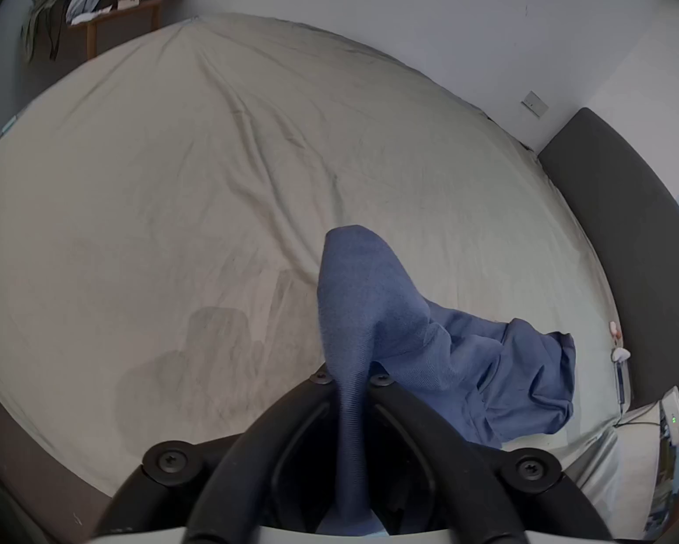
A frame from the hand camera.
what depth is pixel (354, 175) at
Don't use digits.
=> Three hundred forty-two millimetres.
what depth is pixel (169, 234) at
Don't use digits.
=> Two hundred ten millimetres.
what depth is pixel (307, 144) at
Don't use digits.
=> Three hundred thirty-nine millimetres.
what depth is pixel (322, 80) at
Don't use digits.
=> Four hundred eighty-six millimetres.
